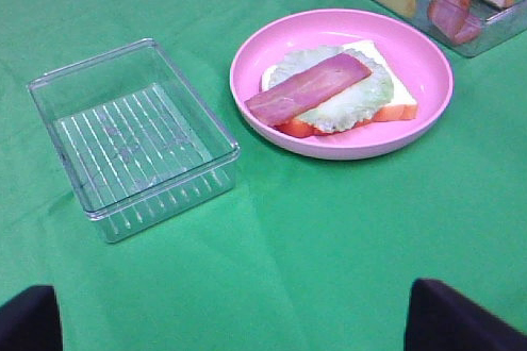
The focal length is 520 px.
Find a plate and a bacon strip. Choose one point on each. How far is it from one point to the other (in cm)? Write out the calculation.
Plate: pixel (416, 60), depth ≈ 53.7 cm
Bacon strip: pixel (298, 95), depth ≈ 49.3 cm
Difference in the image plane ≈ 13.2 cm
Depth difference = 53.7 - 49.3 = 4.4 cm
Straight-line distance = √(difference in the image plane² + depth difference²) = √(13.2² + 4.4²) = 13.9 cm
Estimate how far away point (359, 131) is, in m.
0.493
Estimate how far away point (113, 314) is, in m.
0.394
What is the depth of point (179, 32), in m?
0.626
